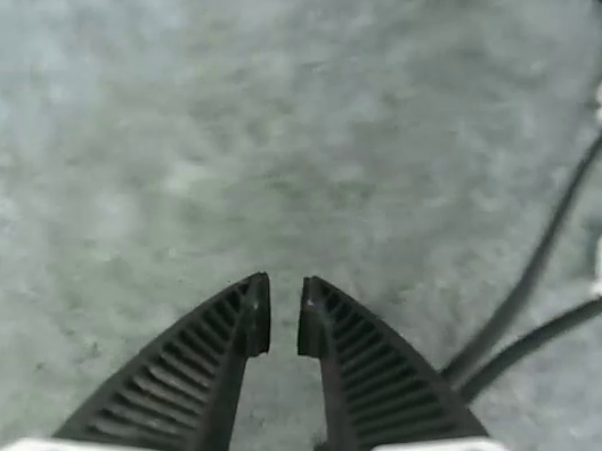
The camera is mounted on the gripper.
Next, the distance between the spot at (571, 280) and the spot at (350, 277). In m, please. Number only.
0.068

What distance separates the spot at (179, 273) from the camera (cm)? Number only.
14.1

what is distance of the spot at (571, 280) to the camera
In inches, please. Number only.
6.1

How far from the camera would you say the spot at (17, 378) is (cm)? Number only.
13.8

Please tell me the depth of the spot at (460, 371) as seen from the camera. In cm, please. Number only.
15.3

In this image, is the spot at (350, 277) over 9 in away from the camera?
No.

